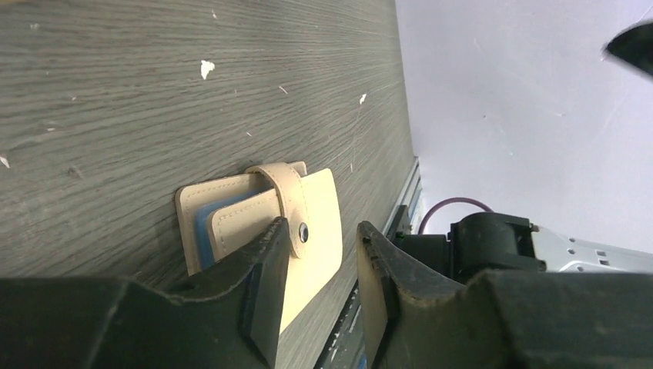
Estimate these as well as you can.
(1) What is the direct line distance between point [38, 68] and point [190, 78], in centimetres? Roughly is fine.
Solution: 5
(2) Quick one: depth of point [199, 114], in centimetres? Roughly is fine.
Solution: 14
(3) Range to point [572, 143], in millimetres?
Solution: 568
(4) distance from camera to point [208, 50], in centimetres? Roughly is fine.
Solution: 15
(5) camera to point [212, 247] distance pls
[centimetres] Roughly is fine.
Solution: 12
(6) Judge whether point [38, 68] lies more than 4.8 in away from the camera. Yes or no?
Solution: no
